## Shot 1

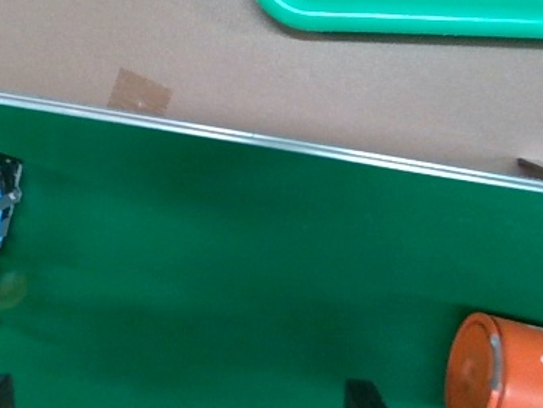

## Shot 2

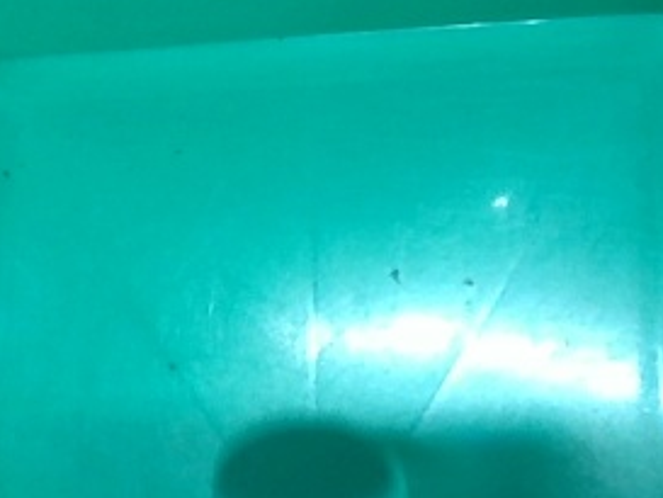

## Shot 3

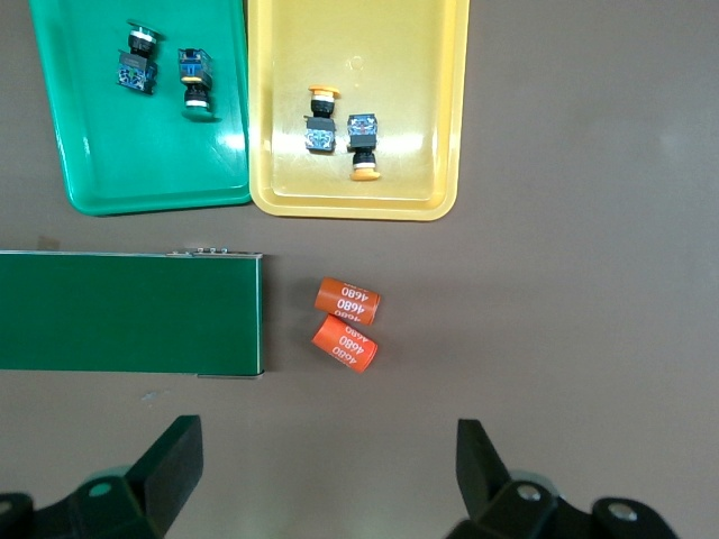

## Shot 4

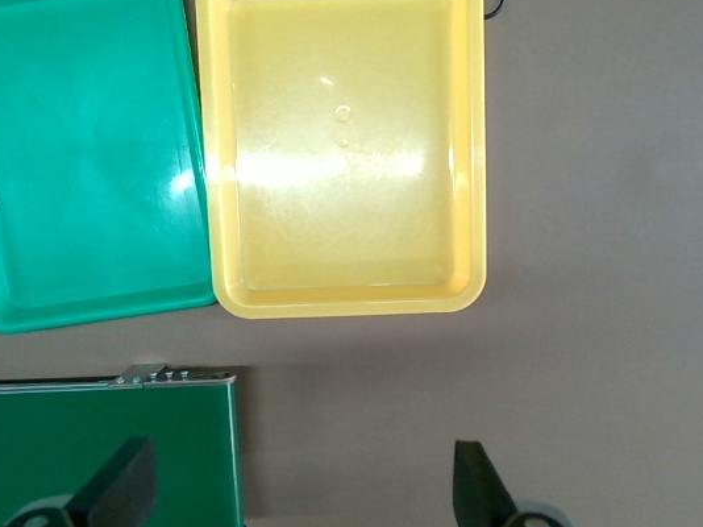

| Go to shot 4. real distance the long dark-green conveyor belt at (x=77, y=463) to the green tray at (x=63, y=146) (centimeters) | 30.6 |
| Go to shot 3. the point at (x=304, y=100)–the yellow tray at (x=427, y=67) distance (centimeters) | 16.4 |
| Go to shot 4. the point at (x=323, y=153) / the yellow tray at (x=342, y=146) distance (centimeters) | 2.1 |
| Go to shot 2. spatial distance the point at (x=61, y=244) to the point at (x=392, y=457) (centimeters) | 11.0 |
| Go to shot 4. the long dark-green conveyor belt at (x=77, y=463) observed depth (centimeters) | 46.3 |
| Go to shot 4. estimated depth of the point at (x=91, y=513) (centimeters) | 11.2 |
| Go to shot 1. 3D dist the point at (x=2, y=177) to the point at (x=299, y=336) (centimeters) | 13.3 |
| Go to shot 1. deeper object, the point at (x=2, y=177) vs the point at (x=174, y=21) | point at (x=174, y=21) |
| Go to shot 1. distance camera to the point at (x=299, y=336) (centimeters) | 23.0 |
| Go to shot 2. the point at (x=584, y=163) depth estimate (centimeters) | 24.8 |
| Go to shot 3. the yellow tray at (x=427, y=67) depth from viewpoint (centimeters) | 55.5 |
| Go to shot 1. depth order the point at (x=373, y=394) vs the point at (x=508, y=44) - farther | point at (x=508, y=44) |
